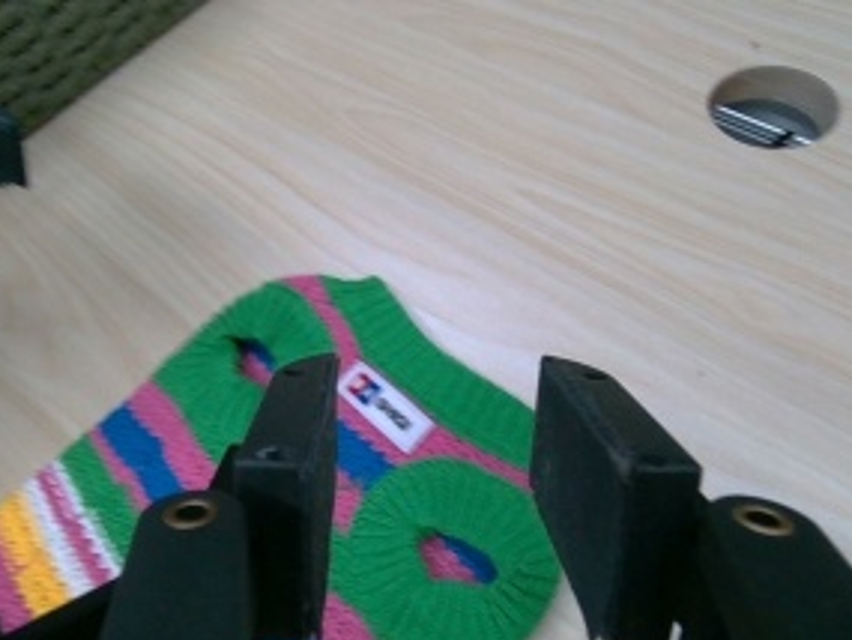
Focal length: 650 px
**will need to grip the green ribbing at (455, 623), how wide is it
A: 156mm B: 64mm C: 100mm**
B

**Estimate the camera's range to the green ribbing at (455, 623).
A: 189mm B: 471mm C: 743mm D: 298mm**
A

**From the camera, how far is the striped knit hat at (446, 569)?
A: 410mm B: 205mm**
B

